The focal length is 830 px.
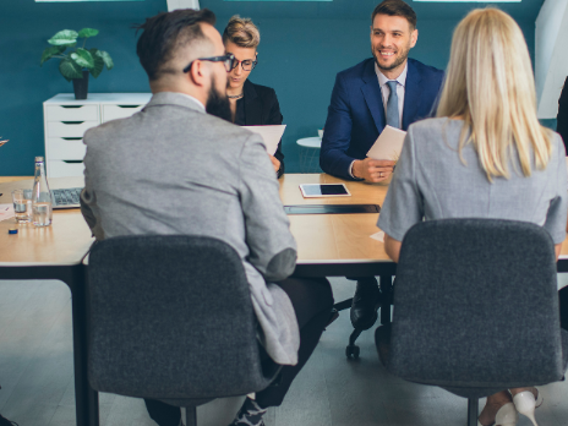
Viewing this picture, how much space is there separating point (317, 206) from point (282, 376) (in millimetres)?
802

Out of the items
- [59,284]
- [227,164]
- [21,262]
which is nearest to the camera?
[227,164]

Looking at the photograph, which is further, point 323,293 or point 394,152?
point 394,152

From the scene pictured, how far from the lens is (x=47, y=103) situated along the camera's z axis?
6.17 metres

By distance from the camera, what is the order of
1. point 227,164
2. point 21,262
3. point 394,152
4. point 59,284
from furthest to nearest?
point 59,284 → point 394,152 → point 21,262 → point 227,164

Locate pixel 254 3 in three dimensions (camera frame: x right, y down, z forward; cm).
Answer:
(-23, -160, 633)

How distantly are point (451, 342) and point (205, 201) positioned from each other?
680 millimetres

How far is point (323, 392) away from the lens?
3.18 metres

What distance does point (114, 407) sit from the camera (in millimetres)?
3076

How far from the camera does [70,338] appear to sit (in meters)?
3.74

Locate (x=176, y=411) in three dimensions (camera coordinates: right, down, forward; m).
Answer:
(-0.33, 0.61, 2.59)

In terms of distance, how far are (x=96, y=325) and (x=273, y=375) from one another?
459mm

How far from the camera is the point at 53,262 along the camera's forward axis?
228 cm

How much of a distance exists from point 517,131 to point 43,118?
529 cm

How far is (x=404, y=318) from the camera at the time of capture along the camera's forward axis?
200 centimetres

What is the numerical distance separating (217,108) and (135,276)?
1.62ft

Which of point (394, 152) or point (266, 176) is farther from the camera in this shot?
point (394, 152)

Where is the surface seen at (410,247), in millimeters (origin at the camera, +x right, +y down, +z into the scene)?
(295, 81, 1915)

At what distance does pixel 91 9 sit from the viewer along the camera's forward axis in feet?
21.1

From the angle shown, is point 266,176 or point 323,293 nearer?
point 266,176

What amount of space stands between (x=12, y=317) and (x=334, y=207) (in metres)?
1.92

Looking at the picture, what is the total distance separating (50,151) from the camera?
627 cm

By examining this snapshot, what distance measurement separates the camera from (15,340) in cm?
374
